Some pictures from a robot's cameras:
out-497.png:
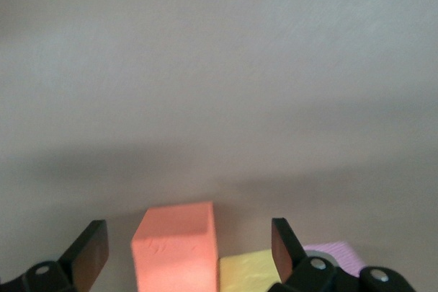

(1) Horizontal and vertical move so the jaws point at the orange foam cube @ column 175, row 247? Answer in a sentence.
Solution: Correction is 15 mm to the left and 41 mm down.
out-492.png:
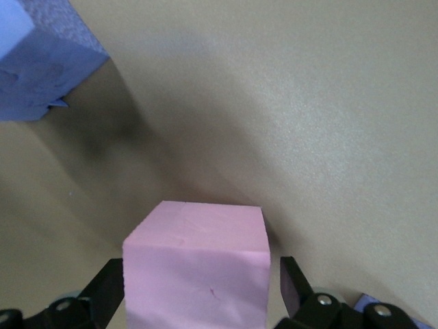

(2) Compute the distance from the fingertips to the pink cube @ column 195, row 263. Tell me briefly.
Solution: Something like 61 mm.
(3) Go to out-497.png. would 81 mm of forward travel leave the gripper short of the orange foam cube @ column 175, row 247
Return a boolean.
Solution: false
